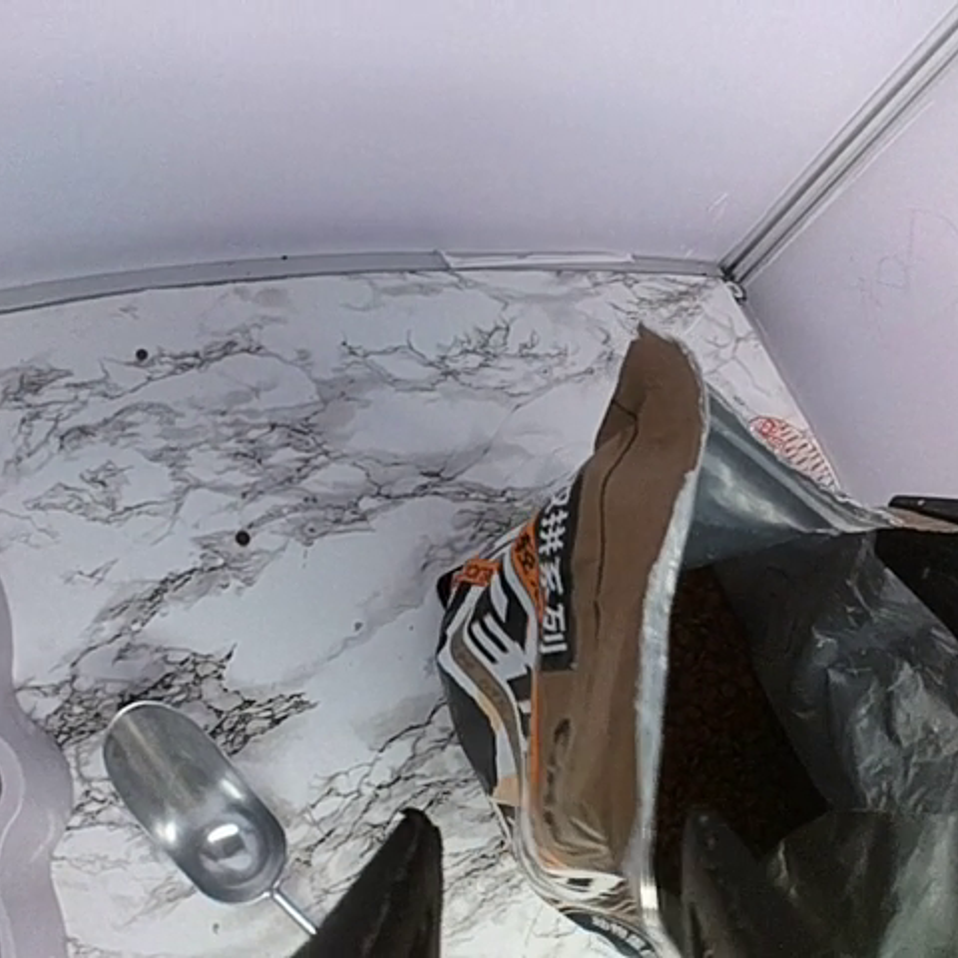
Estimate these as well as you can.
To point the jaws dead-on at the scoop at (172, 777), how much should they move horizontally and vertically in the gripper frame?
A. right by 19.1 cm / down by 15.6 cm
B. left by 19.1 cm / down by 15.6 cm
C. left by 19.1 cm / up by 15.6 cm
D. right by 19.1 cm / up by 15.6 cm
B
